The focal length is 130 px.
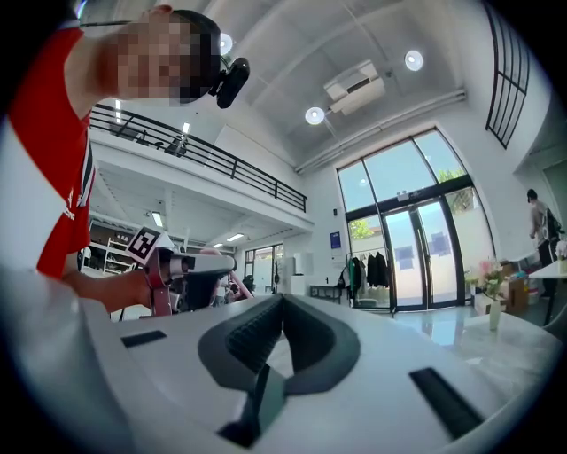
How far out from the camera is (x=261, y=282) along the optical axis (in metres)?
5.248

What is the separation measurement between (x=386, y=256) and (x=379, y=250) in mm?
220

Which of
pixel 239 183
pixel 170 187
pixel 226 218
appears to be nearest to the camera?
pixel 170 187

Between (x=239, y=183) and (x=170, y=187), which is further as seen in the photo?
(x=239, y=183)

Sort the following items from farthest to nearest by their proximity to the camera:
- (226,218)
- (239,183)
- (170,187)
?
(226,218) > (239,183) > (170,187)

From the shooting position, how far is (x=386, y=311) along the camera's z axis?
2.334m

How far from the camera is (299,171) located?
15.385ft

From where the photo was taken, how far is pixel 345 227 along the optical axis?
11.321 ft

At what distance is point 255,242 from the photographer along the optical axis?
6.138 m

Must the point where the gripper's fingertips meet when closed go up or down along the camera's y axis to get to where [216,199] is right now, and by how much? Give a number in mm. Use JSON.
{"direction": "up", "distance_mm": 582}

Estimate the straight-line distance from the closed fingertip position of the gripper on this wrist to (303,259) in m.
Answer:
3.725

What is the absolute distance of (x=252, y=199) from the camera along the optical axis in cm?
290.9

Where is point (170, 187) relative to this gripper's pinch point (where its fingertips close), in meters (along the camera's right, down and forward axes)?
(-2.039, -0.751, 1.814)

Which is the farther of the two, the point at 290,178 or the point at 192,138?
the point at 290,178

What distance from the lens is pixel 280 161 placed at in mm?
4439

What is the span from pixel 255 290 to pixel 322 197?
14.971 ft

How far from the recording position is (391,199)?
282.3 cm

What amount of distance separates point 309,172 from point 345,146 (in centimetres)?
161.6

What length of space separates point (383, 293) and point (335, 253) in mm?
1578

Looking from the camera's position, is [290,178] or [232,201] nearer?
[232,201]

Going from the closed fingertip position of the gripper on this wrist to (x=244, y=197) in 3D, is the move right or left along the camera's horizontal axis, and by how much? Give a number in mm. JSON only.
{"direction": "left", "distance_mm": 850}

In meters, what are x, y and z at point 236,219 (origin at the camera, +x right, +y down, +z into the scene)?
(-1.424, -0.206, 3.779)

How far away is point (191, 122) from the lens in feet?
11.514

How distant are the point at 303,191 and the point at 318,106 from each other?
113.83 inches

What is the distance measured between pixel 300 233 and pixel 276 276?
1565mm

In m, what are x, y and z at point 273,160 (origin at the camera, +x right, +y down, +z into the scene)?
(-0.385, -2.202, 4.219)

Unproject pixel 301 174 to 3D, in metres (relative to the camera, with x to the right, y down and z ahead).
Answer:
(0.654, -2.026, 4.964)
